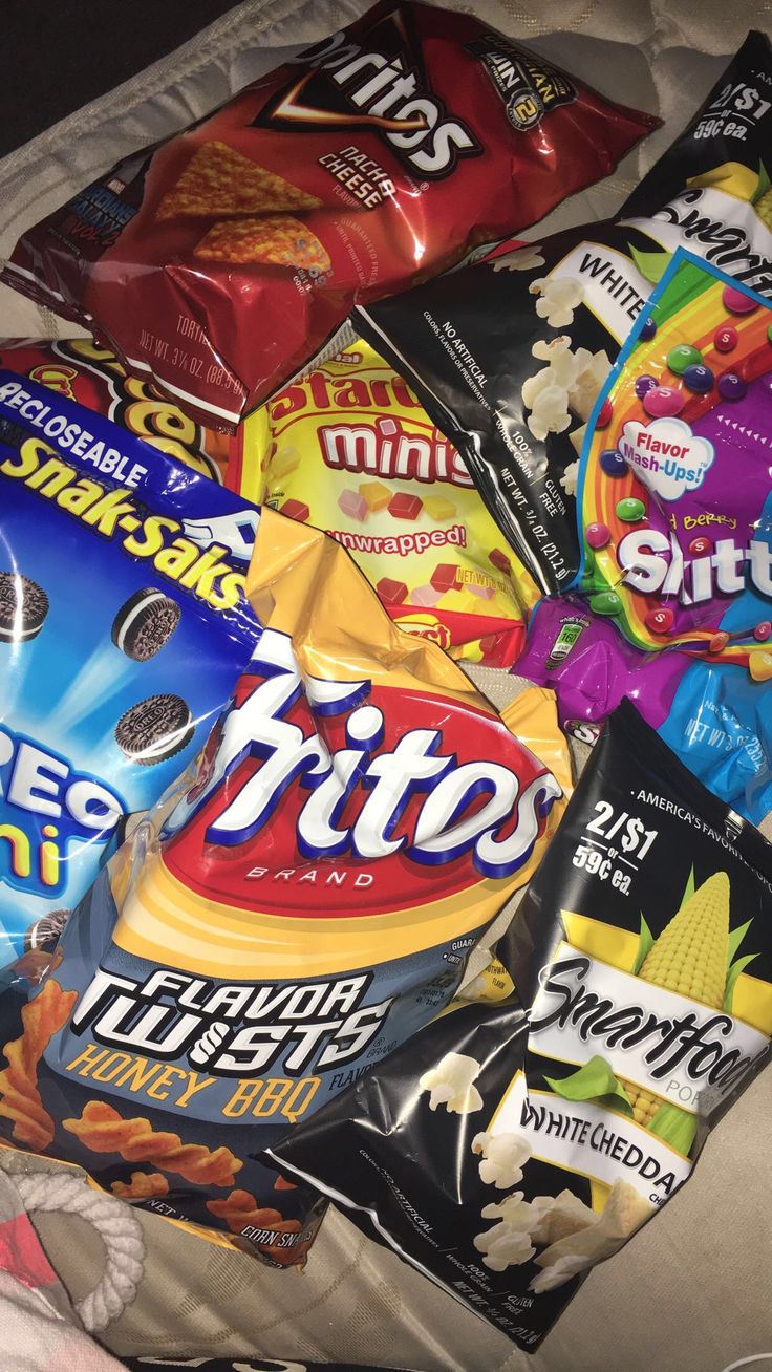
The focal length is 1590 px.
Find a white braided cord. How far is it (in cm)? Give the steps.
Position in the image: (108, 1233)
Endpoints: (57, 1173), (129, 1302)
Span in the image = sqrt((129 - 57)**2 + (1302 - 1173)**2) = 148 px
Real span ~ 5.2 cm
Depth = focal length * real span / span in the image = 1590 * 5.2 / 148 = 55.9 cm
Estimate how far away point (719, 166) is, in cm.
55.5
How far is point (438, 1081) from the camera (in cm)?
51.9
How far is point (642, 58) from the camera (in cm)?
60.5
